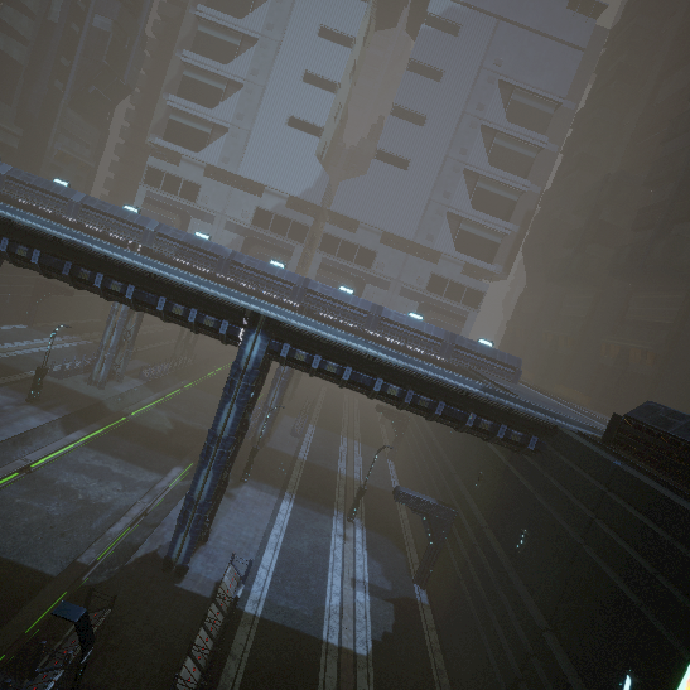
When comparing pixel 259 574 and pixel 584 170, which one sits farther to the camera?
pixel 584 170

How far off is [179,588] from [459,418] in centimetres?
1362

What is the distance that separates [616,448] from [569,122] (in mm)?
58450

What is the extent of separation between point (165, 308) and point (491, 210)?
50094 millimetres

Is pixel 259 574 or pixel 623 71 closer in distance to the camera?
pixel 259 574

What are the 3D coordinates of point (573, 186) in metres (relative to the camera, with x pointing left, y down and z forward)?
(-30.16, -21.06, 53.06)

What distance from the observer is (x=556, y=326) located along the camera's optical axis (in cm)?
4890

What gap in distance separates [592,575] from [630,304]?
33.4 m

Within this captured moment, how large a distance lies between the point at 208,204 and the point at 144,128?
2769 cm

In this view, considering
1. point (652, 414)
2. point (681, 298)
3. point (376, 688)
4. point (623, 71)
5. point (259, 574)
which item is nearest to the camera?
point (652, 414)

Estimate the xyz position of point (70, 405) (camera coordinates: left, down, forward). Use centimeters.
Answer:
(1914, 418, 2808)

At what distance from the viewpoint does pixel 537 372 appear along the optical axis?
1896 inches

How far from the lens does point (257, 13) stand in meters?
52.0

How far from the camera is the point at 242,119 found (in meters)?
53.5

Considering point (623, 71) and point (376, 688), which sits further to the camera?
point (623, 71)

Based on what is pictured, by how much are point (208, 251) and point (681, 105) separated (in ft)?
159

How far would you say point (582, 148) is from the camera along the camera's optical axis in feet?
180

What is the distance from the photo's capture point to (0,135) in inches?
1751

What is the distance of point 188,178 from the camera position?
5448 centimetres

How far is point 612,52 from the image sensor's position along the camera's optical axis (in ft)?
177

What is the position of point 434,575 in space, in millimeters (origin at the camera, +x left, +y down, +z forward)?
(-5022, 12938, 22979)

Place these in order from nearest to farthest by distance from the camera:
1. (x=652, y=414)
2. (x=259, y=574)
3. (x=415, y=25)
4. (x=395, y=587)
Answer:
(x=652, y=414)
(x=259, y=574)
(x=395, y=587)
(x=415, y=25)

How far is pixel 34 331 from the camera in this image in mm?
39234
